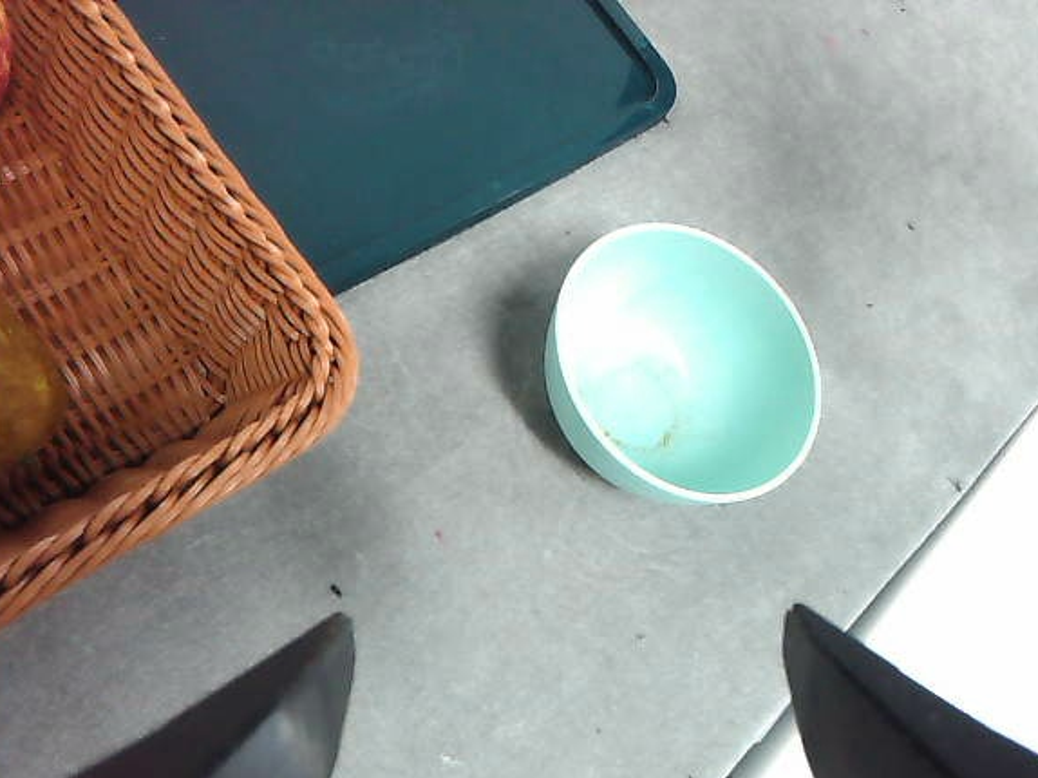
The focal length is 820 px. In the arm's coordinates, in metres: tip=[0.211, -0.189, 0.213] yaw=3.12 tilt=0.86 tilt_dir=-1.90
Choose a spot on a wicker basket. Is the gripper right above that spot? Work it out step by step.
Wicker basket: pixel (145, 346)
Spot straight below the gripper: (392, 745)
Error right in the picture: about -0.102 m
Error up in the picture: about 0.128 m
Picture right, in the arm's axes = (cos(yaw), sin(yaw)) = (cos(3.12), sin(3.12)) = (-1.000, 0.022)
Picture up, in the arm's axes = (-sin(yaw), cos(yaw)) = (-0.022, -1.000)
Move = error right * picture right + error up * picture up = -0.102 * (-1.000, 0.022) + 0.128 * (-0.022, -1.000) = (0.099, -0.130) m
New position = tip + move = (0.211, -0.189) + (0.099, -0.130) = (0.310, -0.319) m
Distance to move = sqrt(0.099^2 + (-0.130)^2) = 0.163 m
Lined up (within 0.02 m)? 0.163 >= 0.02, so no
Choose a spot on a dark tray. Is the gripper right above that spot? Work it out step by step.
Dark tray: pixel (398, 109)
Spot straight below the gripper: (392, 745)
Error right in the picture: about -0.026 m
Error up in the picture: about 0.270 m
Picture right, in the arm's axes = (cos(yaw), sin(yaw)) = (cos(3.12), sin(3.12)) = (-1.000, 0.022)
Picture up, in the arm's axes = (-sin(yaw), cos(yaw)) = (-0.022, -1.000)
Move = error right * picture right + error up * picture up = -0.026 * (-1.000, 0.022) + 0.270 * (-0.022, -1.000) = (0.020, -0.271) m
New position = tip + move = (0.211, -0.189) + (0.020, -0.271) = (0.231, -0.460) m
Distance to move = sqrt(0.020^2 + (-0.271)^2) = 0.272 m
Lined up (within 0.02 m)? 0.272 >= 0.02, so no
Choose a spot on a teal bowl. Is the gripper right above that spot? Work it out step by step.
Teal bowl: pixel (684, 362)
Spot straight below the gripper: (392, 745)
Error right in the picture: about 0.122 m
Error up in the picture: about 0.176 m
Picture right, in the arm's axes = (cos(yaw), sin(yaw)) = (cos(3.12), sin(3.12)) = (-1.000, 0.022)
Picture up, in the arm's axes = (-sin(yaw), cos(yaw)) = (-0.022, -1.000)
Move = error right * picture right + error up * picture up = 0.122 * (-1.000, 0.022) + 0.176 * (-0.022, -1.000) = (-0.126, -0.173) m
New position = tip + move = (0.211, -0.189) + (-0.126, -0.173) = (0.085, -0.362) m
Distance to move = sqrt((-0.126)^2 + (-0.173)^2) = 0.214 m
Lined up (within 0.02 m)? 0.214 >= 0.02, so no
